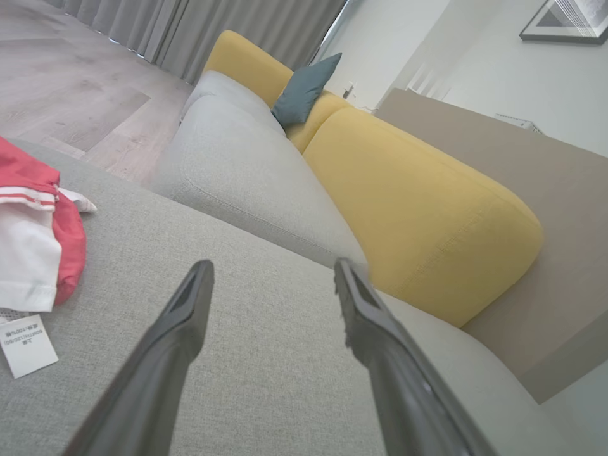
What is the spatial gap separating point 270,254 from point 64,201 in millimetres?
279

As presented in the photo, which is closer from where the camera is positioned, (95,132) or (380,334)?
(380,334)

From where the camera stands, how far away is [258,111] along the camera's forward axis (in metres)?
1.80

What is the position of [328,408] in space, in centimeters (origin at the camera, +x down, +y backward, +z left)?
(16.6, -27.8, -2.2)

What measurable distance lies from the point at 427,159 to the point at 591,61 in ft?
3.13

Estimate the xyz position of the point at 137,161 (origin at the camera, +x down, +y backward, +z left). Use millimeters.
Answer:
(-287, -1260, 708)

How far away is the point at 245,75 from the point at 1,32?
5.309 ft

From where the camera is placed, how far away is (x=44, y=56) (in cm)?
158.0

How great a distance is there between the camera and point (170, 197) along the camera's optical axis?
0.61m

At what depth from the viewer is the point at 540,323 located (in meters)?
0.81

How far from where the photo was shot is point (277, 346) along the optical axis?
11.93 inches

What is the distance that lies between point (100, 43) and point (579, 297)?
351.6cm

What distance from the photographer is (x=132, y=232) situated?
31.6 cm

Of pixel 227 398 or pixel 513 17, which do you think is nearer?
pixel 227 398

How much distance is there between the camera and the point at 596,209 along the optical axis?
0.81m

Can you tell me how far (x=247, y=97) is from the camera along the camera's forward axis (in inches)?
80.72

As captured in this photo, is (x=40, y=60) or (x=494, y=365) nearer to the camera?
(x=494, y=365)

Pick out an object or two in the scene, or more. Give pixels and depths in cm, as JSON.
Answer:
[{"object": "white care label", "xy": [25, 345], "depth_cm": 16.8}, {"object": "teal pillow", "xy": [306, 88], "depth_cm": 188.3}, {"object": "yellow backrest", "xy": [417, 215], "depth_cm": 85.7}]
